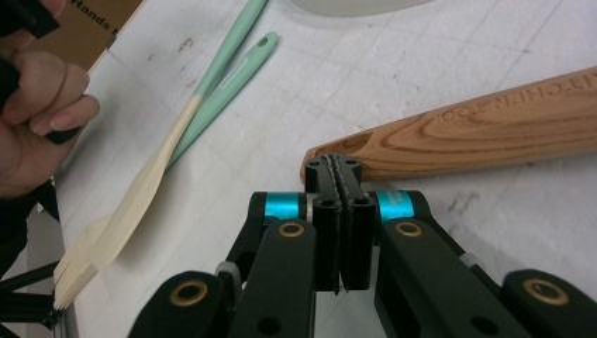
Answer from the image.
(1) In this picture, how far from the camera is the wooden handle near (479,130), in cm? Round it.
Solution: It's roughly 7cm from the lens.
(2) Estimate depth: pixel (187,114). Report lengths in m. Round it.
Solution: I'd say 0.18m.
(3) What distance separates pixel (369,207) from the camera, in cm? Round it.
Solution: It's about 7cm away.
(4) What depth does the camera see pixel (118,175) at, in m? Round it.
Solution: 0.21m.
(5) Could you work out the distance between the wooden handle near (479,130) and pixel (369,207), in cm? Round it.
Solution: They're about 3cm apart.
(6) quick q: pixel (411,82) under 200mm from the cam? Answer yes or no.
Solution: Yes.
